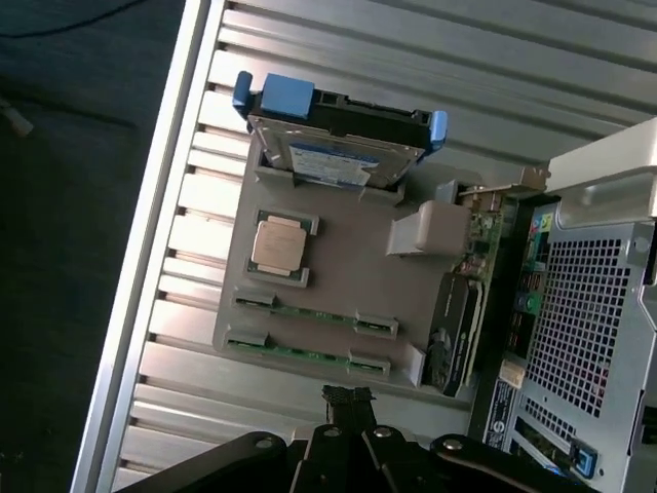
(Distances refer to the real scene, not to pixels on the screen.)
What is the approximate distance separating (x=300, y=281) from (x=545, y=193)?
0.216 metres

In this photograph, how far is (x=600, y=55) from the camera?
0.389m

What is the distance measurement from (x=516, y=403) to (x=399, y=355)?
111 mm

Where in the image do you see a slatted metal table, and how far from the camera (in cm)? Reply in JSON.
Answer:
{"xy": [412, 62], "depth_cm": 38.4}

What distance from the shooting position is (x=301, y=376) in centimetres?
37.3

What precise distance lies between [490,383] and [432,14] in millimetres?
352

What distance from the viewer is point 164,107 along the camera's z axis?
0.376 meters

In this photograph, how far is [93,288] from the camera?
1.217 metres

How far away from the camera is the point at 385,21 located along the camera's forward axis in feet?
1.262

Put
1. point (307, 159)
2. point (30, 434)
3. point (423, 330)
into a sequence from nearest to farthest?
point (307, 159) → point (423, 330) → point (30, 434)

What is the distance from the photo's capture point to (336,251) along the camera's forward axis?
369mm

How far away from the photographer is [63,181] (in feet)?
4.037

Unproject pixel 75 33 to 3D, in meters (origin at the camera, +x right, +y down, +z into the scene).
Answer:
(-0.791, -0.683, 1.252)

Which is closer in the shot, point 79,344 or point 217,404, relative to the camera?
point 217,404

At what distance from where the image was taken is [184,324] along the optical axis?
0.373m

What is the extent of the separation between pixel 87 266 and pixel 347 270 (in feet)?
3.718

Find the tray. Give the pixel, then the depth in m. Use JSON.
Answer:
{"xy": [348, 266], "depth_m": 0.369}

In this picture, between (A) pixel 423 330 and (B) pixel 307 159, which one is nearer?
(B) pixel 307 159

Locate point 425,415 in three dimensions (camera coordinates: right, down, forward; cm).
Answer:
(9.1, 15.3, 37.5)
